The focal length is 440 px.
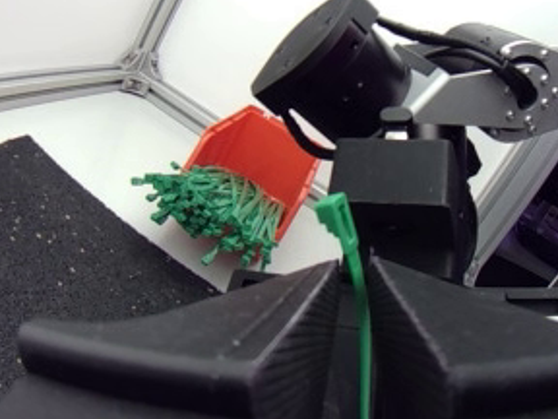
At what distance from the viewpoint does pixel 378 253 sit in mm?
174

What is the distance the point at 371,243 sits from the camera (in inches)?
6.66

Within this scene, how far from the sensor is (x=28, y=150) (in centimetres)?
47.8

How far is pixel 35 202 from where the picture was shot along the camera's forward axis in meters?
0.424

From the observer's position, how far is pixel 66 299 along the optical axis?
0.352 m

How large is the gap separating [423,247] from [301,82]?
85 millimetres

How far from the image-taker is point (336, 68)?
0.177m

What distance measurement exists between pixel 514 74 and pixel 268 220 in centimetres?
35.2

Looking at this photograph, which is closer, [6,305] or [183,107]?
[6,305]

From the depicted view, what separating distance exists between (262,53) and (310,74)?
0.639 m

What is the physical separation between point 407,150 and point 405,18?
2.090 feet

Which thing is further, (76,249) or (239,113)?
(239,113)

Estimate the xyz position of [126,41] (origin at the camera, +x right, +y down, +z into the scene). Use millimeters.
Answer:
(-308, -313, 780)

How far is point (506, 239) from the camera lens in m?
1.404

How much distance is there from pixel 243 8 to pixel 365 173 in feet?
2.332

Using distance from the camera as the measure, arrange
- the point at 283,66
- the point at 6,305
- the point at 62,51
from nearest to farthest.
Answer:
the point at 283,66
the point at 6,305
the point at 62,51

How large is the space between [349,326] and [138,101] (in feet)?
2.431

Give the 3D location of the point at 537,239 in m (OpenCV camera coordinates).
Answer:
(1.021, 0.147, 1.541)

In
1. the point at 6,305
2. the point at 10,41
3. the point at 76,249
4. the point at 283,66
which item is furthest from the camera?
the point at 10,41

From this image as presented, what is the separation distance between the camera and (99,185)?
0.528 m

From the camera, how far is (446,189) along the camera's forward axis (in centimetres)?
13.5

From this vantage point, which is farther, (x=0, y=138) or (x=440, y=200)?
(x=0, y=138)

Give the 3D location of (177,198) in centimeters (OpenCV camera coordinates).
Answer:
(-10.5, -0.9, 44.6)
